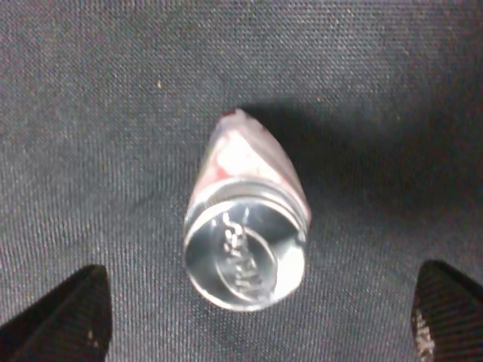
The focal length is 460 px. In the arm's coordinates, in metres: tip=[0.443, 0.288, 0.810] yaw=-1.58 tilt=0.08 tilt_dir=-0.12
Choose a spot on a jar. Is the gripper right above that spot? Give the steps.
Jar: pixel (246, 227)
Where the gripper would land: (258, 295)
Gap right in the image ~ -0.003 m
Gap up in the image ~ 0.022 m
Image right, in the arm's axes = (cos(yaw), sin(yaw)) = (cos(-1.58), sin(-1.58)) = (-0.009, -1.000)
Image up, in the arm's axes = (-sin(yaw), cos(yaw)) = (1.000, -0.009)
Move = gap right * image right + gap up * image up = -0.003 * (-0.009, -1.000) + 0.022 * (1.000, -0.009) = (0.022, 0.003) m
Target = tip + move = (0.443, 0.288) + (0.022, 0.003) = (0.465, 0.291) m
Distance to move = sqrt(0.022**2 + 0.003**2) = 0.022 m
Lined up (within 0.02 m)? 0.022 >= 0.02, so no
